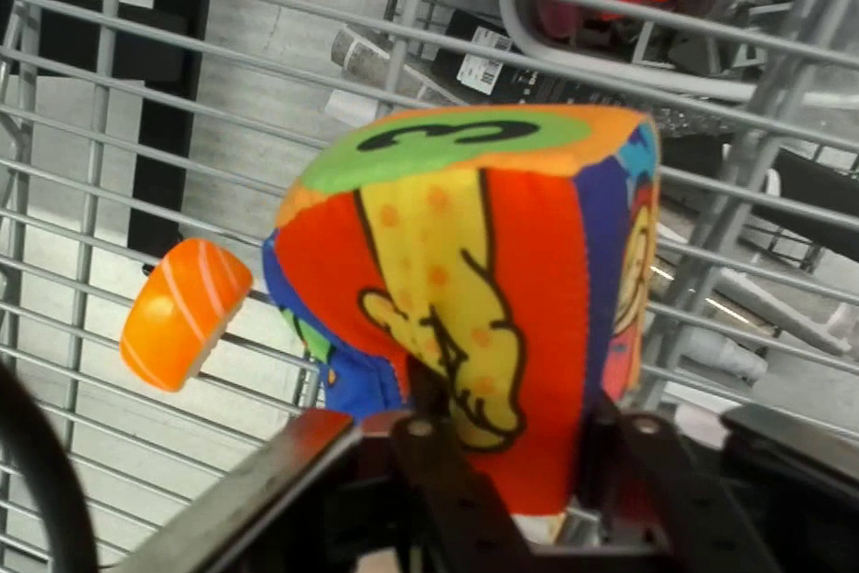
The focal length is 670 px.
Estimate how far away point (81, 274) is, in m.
0.286
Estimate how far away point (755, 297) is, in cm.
71.4
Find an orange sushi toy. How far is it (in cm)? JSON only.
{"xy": [186, 314], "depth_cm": 22.7}
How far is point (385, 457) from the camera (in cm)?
11.9
